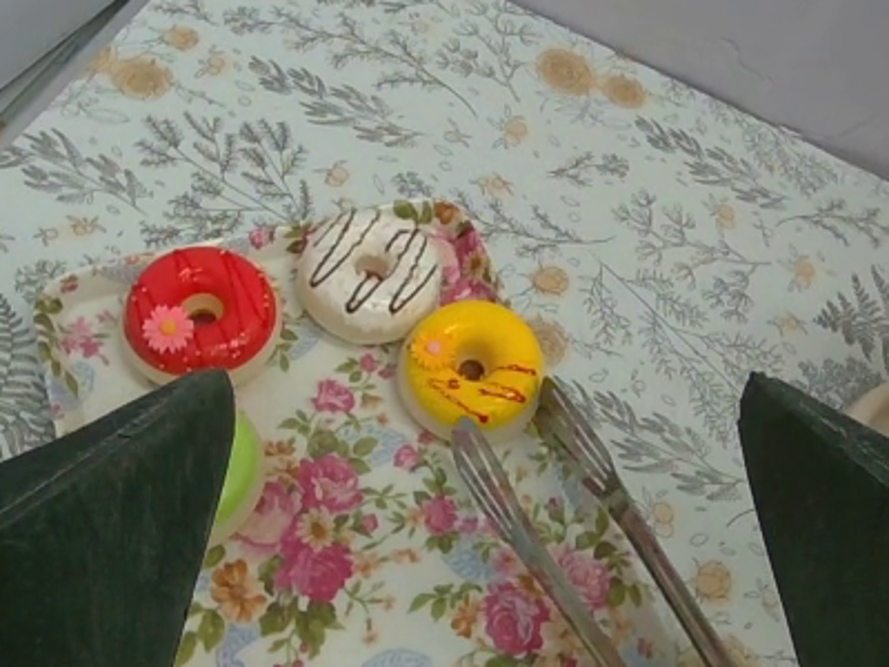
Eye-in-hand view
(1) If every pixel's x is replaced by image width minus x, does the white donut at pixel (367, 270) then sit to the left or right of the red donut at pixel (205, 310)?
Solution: left
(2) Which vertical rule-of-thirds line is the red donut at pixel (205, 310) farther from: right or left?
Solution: right
